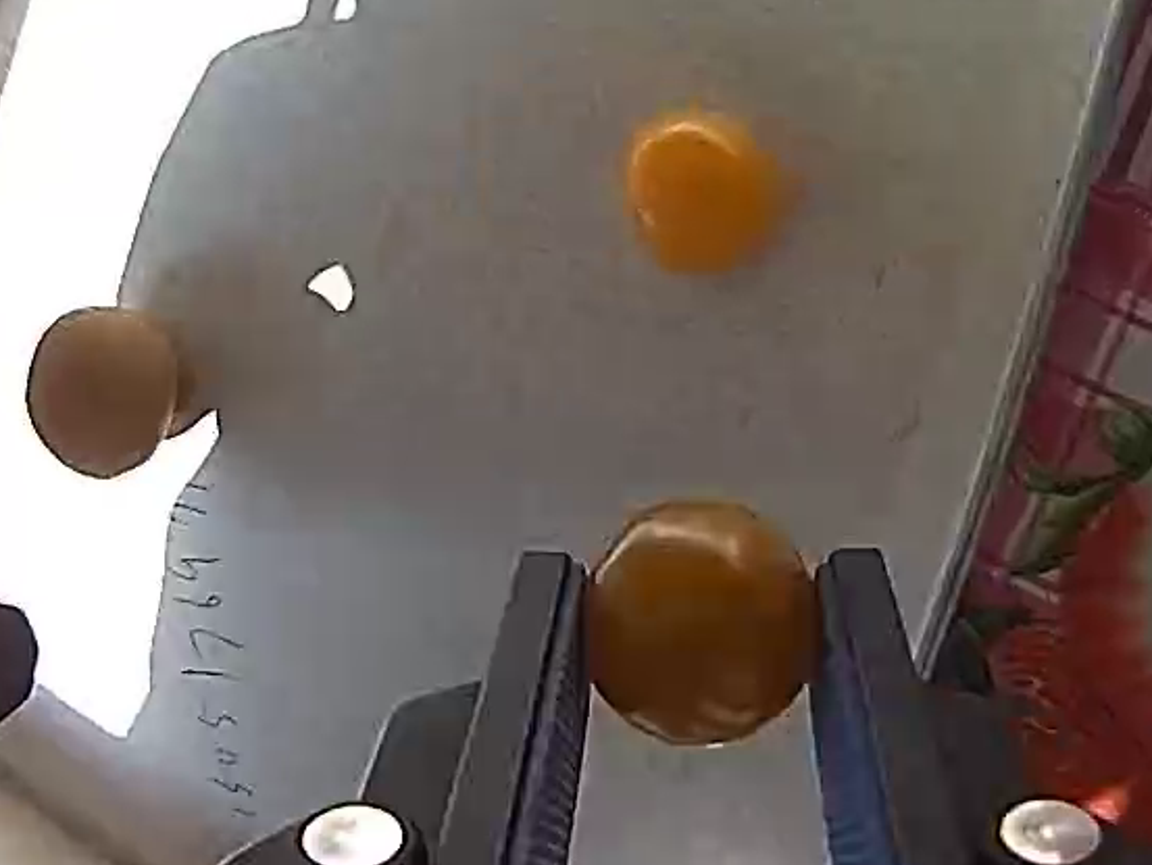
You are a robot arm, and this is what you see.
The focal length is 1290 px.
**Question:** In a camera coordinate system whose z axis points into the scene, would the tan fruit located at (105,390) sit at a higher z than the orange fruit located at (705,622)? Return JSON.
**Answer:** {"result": "yes"}

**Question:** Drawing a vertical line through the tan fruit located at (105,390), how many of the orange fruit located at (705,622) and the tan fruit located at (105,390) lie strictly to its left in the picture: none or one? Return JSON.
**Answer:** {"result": "none"}

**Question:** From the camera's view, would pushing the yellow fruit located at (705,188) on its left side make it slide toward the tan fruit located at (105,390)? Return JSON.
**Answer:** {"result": "no"}

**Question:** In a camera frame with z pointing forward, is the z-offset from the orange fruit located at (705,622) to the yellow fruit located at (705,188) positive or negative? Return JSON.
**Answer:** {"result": "positive"}

